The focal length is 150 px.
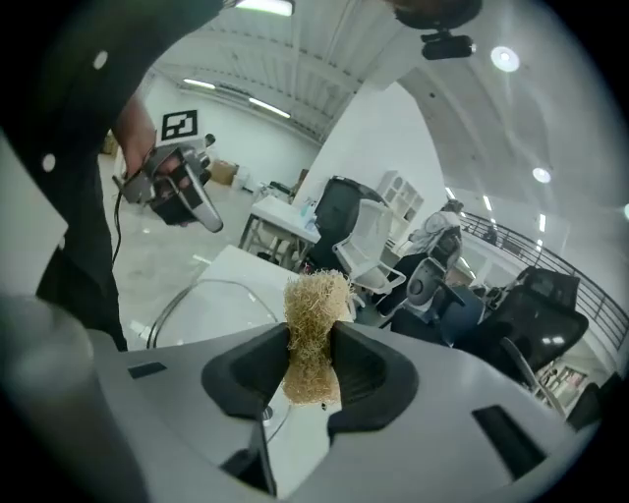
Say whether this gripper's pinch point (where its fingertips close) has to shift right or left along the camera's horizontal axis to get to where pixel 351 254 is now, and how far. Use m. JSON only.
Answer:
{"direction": "right", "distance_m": 0.314}

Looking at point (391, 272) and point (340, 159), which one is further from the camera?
point (340, 159)

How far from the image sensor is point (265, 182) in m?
4.801

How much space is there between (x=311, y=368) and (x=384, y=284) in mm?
1127

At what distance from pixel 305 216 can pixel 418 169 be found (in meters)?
2.940

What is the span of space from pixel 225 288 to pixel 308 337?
0.266m

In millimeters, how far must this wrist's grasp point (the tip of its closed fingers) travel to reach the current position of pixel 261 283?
291

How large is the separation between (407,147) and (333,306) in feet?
11.472

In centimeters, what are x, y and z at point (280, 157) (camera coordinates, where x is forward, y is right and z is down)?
(447.3, -104.0, -299.7)

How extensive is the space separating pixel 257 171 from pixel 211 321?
17.753 feet

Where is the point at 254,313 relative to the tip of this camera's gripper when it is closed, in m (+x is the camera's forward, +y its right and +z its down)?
(0.173, -0.111, 0.083)

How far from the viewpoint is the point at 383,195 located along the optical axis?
8.356 feet

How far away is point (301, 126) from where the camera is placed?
13.098 ft

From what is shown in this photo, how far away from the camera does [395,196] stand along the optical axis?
260.6cm

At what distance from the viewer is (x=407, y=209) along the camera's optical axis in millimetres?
2782

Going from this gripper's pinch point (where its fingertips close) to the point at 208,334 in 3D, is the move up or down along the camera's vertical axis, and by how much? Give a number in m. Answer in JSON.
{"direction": "down", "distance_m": 0.086}

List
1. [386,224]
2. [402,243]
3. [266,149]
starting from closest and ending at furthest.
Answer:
[386,224]
[402,243]
[266,149]

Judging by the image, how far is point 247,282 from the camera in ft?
1.119

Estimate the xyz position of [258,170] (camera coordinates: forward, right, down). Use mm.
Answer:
(4568, -1790, -2615)

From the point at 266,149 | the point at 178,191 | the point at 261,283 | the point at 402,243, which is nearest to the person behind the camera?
the point at 178,191

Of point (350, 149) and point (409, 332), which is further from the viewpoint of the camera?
point (350, 149)

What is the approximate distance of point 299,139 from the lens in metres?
4.267

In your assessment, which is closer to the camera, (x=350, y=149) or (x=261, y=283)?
(x=261, y=283)

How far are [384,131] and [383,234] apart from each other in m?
2.489

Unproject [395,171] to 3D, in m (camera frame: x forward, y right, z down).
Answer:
(2.400, 1.568, -1.427)

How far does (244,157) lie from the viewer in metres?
4.269

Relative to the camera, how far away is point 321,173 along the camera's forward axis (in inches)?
68.15
